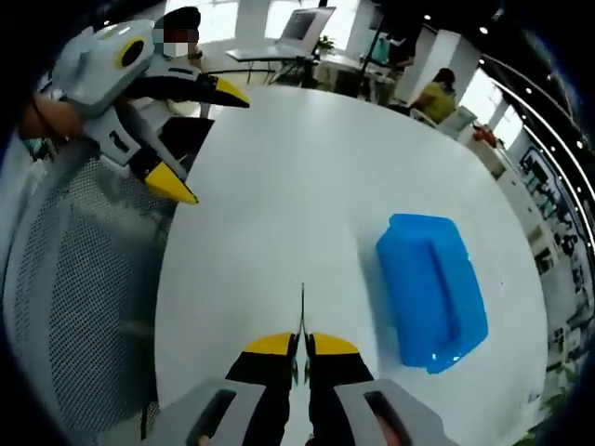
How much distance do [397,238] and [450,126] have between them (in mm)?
1873

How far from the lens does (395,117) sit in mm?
518

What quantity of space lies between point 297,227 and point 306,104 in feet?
1.277

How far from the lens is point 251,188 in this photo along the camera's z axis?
25.0cm

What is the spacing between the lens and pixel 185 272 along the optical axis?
0.180m

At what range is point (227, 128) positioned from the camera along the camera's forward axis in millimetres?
321

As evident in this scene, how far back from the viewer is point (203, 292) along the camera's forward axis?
17.5cm

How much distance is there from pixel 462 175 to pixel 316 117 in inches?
18.27

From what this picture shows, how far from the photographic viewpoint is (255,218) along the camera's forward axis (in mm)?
227

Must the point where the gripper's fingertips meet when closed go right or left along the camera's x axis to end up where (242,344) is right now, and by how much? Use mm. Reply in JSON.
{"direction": "left", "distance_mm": 57}

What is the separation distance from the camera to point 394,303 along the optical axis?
0.621 ft

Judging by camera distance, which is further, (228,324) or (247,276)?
(247,276)

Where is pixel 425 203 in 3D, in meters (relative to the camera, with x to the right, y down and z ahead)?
(0.227, -0.061, 0.299)

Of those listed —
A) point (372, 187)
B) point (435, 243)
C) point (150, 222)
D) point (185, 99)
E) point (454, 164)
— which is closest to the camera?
point (185, 99)

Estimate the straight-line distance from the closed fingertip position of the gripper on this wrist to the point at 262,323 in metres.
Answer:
0.062

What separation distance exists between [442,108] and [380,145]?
1635mm

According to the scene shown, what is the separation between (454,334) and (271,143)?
1.338 feet

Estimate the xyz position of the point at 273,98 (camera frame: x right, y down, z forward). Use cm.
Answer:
(-6.9, -37.6, 42.9)

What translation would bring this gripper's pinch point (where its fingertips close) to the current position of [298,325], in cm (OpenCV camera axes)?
(-0.5, 2.2, 4.9)

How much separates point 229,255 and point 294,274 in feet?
0.236

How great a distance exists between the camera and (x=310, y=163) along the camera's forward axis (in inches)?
11.55

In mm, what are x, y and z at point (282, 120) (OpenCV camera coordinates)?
(-36, -248, 361)

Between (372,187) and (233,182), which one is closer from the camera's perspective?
(233,182)

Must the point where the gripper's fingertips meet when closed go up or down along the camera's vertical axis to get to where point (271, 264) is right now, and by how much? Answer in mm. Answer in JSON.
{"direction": "up", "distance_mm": 34}

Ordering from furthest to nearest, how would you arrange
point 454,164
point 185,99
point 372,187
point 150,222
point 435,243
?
1. point 454,164
2. point 372,187
3. point 435,243
4. point 150,222
5. point 185,99

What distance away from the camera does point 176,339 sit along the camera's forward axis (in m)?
0.145

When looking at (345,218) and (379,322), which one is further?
(345,218)
